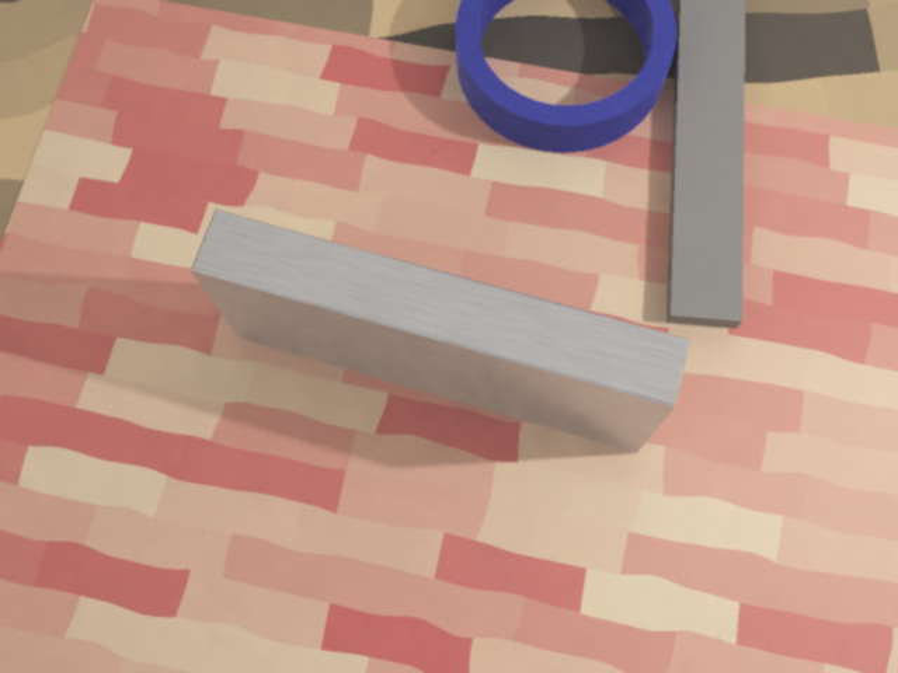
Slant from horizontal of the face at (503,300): 0°
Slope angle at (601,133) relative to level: 90°
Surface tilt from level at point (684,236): 0°
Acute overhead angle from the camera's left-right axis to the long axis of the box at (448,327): 17°
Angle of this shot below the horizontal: 72°
